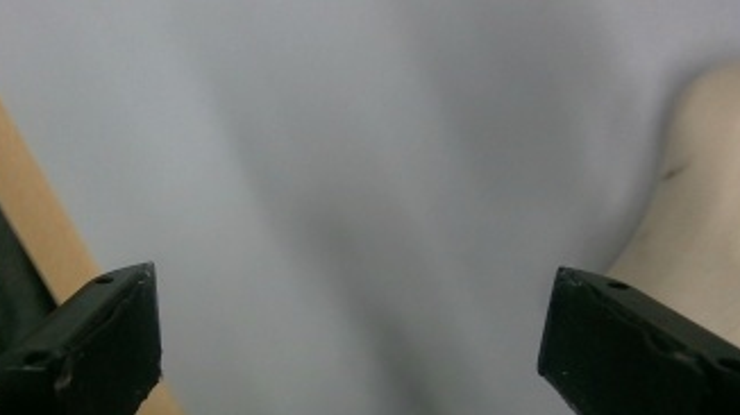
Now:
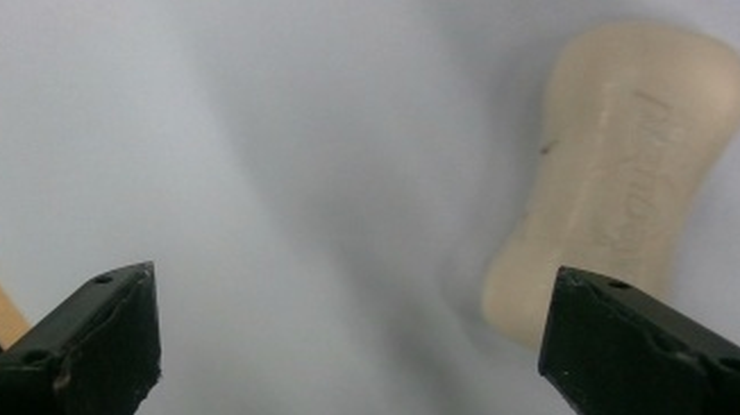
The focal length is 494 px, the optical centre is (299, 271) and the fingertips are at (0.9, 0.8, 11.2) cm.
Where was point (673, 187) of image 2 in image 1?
out of view
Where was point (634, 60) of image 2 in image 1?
out of view
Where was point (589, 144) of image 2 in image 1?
[722, 170]
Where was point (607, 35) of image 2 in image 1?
out of view
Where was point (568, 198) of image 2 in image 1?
[697, 221]
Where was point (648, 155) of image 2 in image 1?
out of view
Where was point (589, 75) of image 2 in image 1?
[724, 107]
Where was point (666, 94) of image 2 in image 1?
out of view
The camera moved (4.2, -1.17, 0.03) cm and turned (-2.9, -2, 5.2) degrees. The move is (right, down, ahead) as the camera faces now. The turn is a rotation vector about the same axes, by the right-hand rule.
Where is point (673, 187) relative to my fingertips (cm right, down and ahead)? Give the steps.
In image 1: out of view, so can't triangulate
Depth ≈ 12.5 cm
Right of the camera ≈ 9.6 cm
Down from the camera ≈ -2.2 cm
Offset = (right, down, depth) - fingertips = (9.6, -2.2, 12.5) - (0.9, 0.8, 11.2) = (8.7, -3.0, 1.3) cm
Between the fingers? no
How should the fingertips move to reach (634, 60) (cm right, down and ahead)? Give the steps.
In image 1: out of view, so can't triangulate
Depth ≈ 12.6 cm
Right of the camera = (x - centre x) · depth / focal length = (634 - 299) · 12.6 / 494 = 8.5 cm
Down from the camera = (y - centre y) · depth / focal length = (60 - 271) · 12.6 / 494 = -5.4 cm
Offset = (right, down, depth) - fingertips = (8.5, -5.4, 12.6) - (0.9, 0.8, 11.2) = (7.6, -6.2, 1.4) cm
Between the fingers? no
